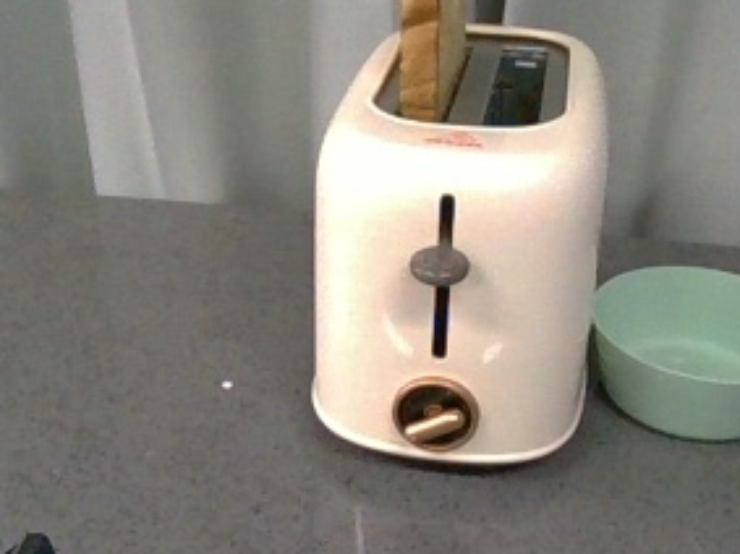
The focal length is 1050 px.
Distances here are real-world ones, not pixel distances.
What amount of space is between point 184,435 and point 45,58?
367 mm

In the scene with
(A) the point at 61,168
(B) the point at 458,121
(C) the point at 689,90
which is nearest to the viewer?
(B) the point at 458,121

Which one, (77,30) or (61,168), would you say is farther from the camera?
(61,168)

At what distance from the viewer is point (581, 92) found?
50.3 cm

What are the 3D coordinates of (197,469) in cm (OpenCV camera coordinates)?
(-8.4, 9.4, 50.2)

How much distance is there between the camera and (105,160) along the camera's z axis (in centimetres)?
78.9

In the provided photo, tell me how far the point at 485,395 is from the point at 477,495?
0.056 meters

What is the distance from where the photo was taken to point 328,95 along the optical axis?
2.406 ft

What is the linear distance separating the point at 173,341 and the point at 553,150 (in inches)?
10.89

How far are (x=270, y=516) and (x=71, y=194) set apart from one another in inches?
16.71

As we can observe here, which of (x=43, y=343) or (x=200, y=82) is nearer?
(x=43, y=343)

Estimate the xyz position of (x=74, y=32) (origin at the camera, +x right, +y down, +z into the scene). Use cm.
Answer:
(-20.5, -16.9, 74.0)

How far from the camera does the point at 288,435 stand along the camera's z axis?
1.730 feet

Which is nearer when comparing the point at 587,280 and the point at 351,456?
the point at 587,280

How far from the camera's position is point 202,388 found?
567 mm

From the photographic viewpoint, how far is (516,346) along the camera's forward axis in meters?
0.452

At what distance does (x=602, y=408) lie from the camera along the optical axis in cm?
55.1

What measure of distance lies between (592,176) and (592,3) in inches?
11.19

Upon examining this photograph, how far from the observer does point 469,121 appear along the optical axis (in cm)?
48.5

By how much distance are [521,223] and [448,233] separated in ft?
0.098

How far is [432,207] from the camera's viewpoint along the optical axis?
430 mm

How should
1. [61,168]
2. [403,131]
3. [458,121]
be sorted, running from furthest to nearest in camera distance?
[61,168]
[458,121]
[403,131]

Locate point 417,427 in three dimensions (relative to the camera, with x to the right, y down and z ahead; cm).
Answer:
(2.1, 6.8, 46.5)
